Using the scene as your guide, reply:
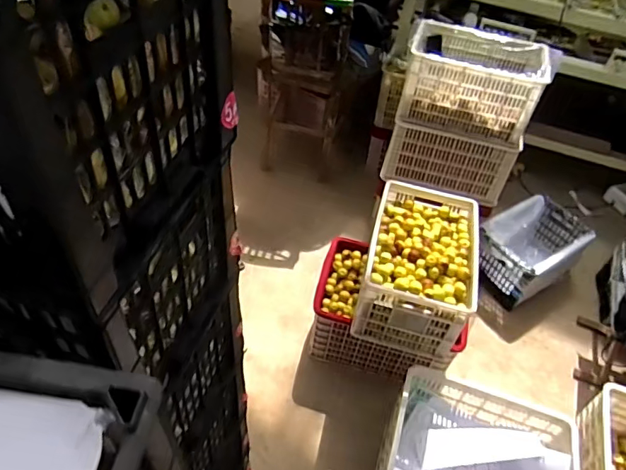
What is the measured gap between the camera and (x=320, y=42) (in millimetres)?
1823

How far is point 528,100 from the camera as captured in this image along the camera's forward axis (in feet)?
5.067

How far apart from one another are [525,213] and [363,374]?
94.7 centimetres

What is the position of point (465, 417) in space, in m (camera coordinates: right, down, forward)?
(0.459, 0.550, 1.449)

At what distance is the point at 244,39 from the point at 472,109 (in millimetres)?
1124

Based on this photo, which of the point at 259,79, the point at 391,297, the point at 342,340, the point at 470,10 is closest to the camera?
the point at 391,297

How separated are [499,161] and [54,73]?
1675mm

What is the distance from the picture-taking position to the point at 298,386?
1.701 metres

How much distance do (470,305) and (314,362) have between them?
2.105 ft

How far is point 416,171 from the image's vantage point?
1.884 meters

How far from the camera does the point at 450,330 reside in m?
1.301

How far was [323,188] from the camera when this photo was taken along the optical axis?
2.306 metres

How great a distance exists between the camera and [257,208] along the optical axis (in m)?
2.344

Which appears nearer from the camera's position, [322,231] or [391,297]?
[391,297]

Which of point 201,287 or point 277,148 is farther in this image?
point 277,148

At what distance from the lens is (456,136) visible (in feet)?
5.671

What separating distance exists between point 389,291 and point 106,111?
1.042 meters

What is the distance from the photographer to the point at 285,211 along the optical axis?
2.331 meters

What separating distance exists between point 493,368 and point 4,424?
1.658 meters

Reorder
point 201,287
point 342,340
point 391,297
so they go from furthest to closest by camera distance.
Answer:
point 342,340 → point 391,297 → point 201,287

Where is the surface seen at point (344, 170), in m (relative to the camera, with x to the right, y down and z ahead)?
(0.148, -0.304, 2.279)

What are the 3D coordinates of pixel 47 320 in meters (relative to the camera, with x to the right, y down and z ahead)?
(-0.239, 0.076, 0.430)

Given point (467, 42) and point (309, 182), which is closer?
point (467, 42)
